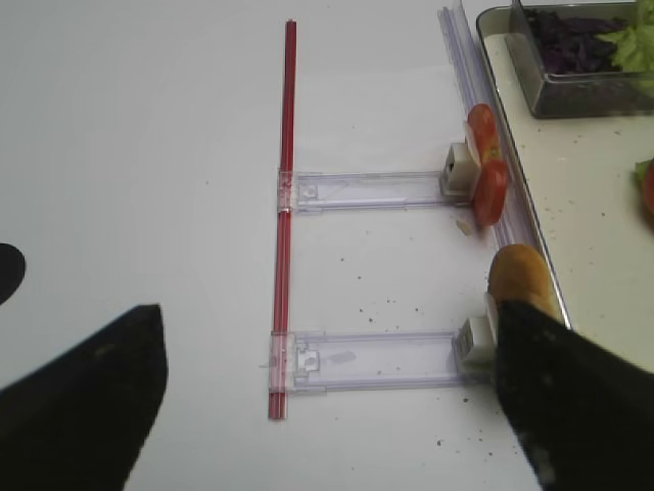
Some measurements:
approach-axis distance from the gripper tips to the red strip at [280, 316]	0.17 m
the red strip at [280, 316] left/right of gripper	left
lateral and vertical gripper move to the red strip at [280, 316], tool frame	0.03 m left; 0.10 m down
